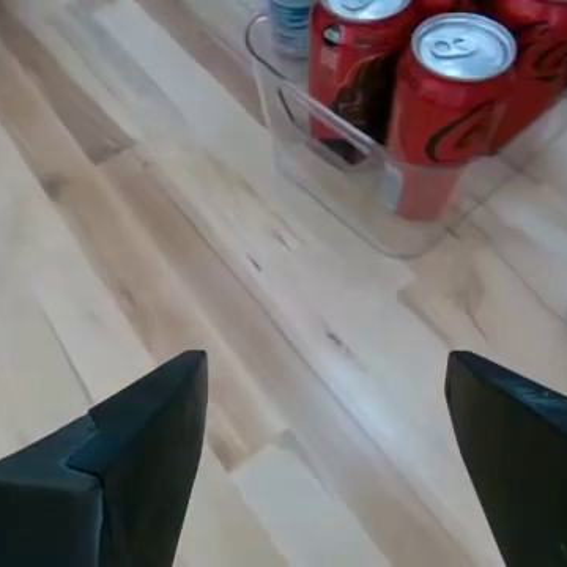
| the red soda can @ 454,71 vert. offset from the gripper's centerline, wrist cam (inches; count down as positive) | -2.7 |
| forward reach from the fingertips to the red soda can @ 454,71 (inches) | 7.5 |
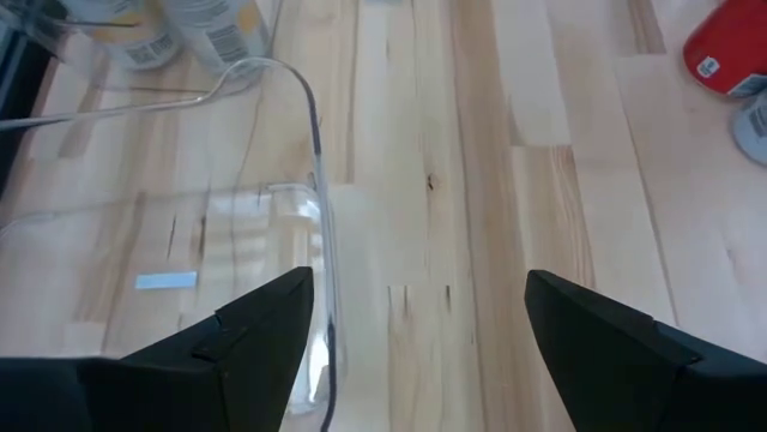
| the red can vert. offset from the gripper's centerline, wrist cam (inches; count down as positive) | -3.0 |
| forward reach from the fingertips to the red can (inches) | 7.3 |
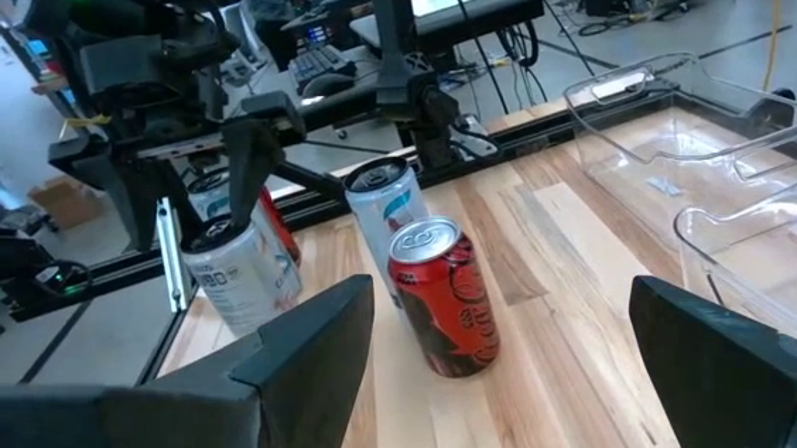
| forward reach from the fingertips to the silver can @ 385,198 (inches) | 9.4 |
